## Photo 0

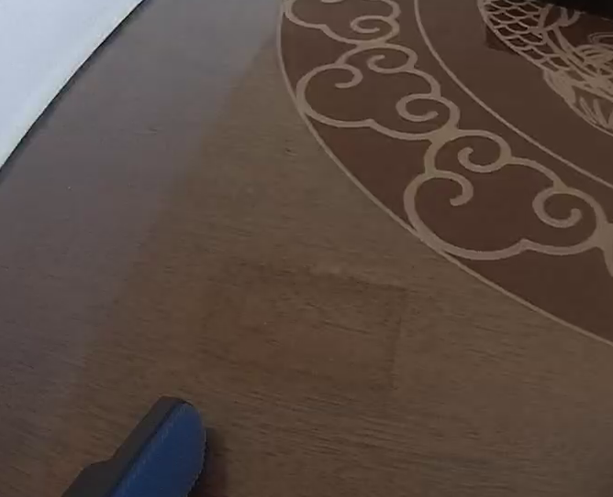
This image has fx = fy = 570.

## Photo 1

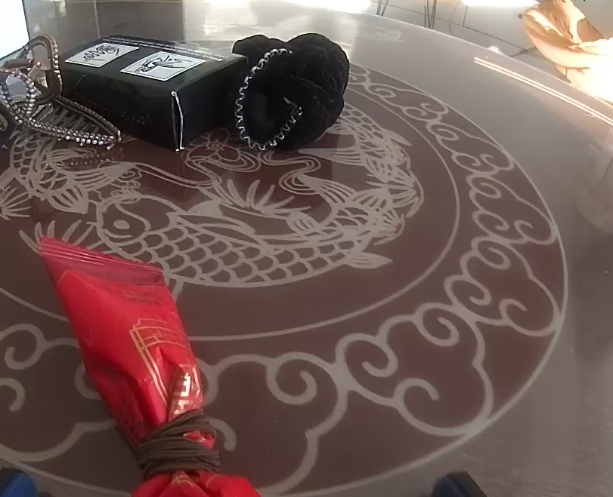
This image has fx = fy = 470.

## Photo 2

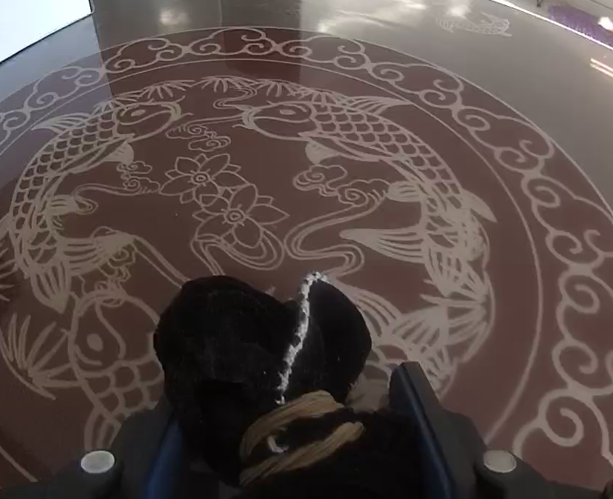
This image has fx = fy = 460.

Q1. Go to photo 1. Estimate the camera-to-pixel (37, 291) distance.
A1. 5.5 in

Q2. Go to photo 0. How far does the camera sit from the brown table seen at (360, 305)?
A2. 5.3 in

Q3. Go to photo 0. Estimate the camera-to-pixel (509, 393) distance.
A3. 4.6 in

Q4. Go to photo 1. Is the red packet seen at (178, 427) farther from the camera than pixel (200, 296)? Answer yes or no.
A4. No

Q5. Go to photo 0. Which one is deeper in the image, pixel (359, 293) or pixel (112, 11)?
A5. Pixel (112, 11)

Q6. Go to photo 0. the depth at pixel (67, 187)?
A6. 6.8 in

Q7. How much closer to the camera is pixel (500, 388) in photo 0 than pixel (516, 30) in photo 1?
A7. 85.2 in

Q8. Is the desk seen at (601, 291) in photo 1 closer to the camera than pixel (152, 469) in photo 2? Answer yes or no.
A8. No

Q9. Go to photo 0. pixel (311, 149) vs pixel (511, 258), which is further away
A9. Pixel (311, 149)

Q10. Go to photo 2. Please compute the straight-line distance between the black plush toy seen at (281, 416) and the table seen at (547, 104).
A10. 9.4 in

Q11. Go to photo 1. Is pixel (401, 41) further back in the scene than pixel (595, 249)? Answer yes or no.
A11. Yes

